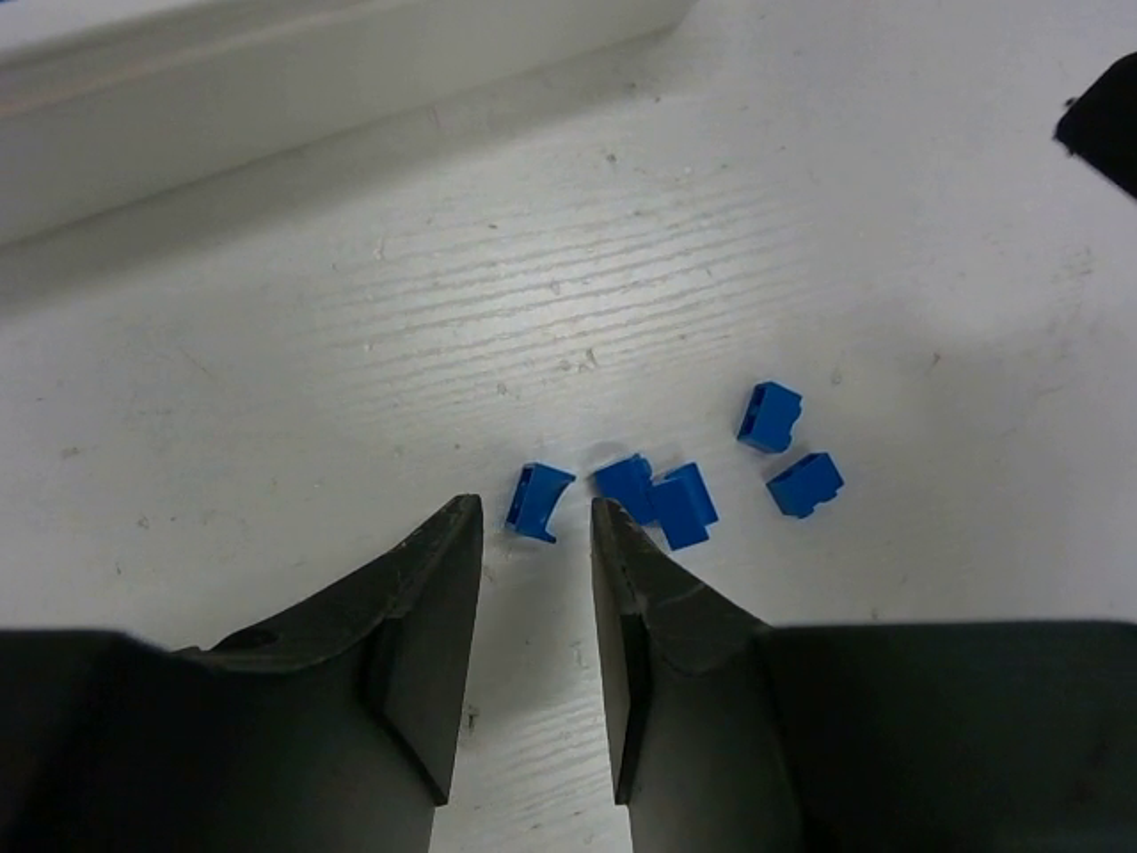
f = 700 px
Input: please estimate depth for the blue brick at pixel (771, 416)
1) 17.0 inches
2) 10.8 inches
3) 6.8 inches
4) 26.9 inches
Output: 3)
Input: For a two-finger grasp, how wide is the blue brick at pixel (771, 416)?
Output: 0.5 inches
